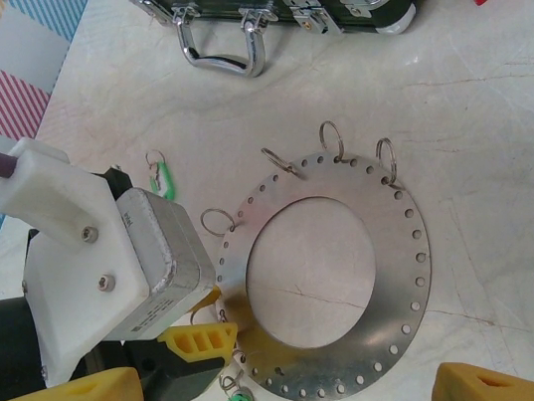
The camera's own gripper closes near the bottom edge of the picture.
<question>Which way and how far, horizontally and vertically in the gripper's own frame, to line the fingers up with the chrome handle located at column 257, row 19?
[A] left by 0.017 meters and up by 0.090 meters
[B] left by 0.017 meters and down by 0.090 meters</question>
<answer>[A] left by 0.017 meters and up by 0.090 meters</answer>
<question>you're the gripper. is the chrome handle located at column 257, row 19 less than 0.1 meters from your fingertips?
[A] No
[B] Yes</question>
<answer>[A] No</answer>
